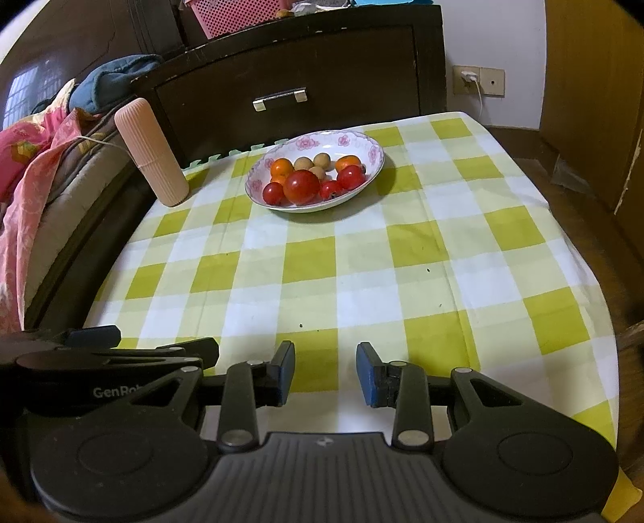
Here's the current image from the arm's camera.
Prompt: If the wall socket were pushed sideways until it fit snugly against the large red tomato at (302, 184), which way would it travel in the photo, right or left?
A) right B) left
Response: B

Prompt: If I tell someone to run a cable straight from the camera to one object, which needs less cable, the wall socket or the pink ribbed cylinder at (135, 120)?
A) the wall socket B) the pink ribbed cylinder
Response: B

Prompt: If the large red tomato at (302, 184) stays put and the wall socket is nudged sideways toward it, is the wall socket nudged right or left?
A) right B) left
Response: B

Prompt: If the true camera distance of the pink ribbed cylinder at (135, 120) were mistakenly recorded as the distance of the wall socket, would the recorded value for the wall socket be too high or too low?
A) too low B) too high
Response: A

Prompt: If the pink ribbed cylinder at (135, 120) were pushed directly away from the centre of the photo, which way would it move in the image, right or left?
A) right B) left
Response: B

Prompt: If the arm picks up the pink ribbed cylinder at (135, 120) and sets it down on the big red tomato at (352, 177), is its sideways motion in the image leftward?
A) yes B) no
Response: B

